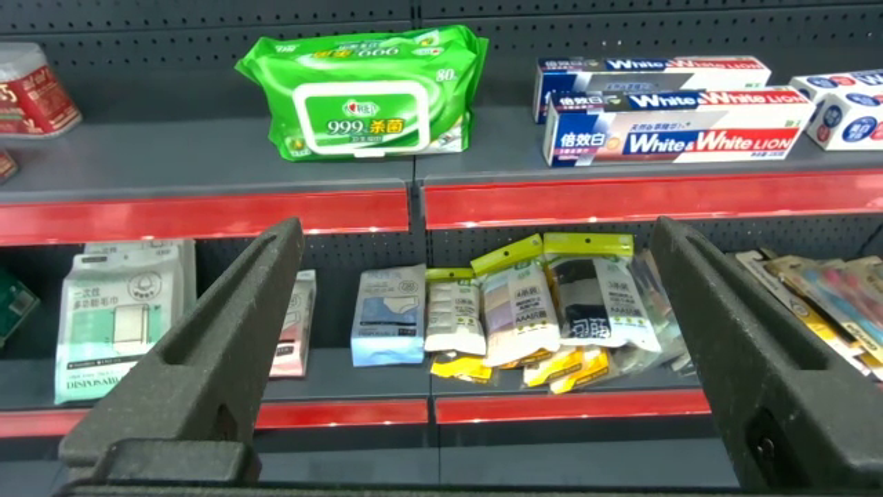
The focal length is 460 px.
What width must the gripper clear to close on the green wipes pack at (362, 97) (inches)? about 4 inches
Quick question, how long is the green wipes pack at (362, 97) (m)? about 0.18 meters
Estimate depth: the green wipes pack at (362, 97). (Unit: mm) about 391 millimeters
